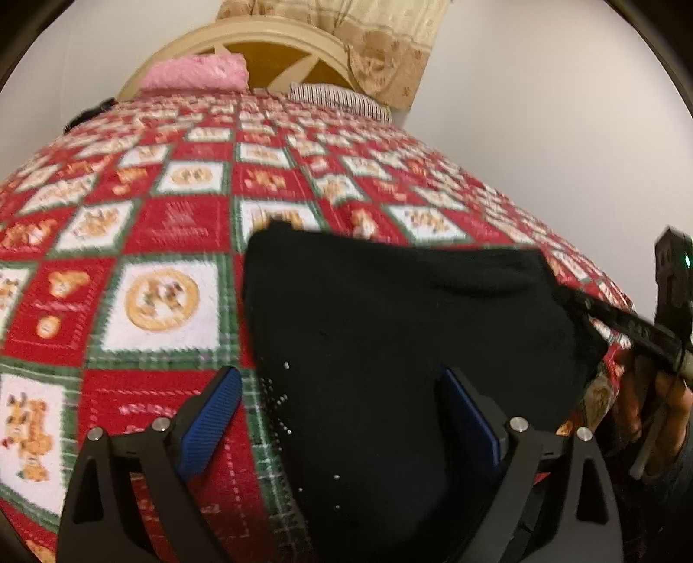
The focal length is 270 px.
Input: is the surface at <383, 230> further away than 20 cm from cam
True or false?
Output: True
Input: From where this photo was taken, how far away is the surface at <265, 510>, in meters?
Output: About 0.082 m
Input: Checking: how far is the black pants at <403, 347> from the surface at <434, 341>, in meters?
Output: About 0.020 m
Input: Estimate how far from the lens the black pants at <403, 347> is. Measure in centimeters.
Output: About 12.1 cm
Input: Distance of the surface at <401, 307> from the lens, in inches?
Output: About 5.4 in
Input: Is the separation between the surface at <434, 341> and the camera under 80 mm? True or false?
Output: False
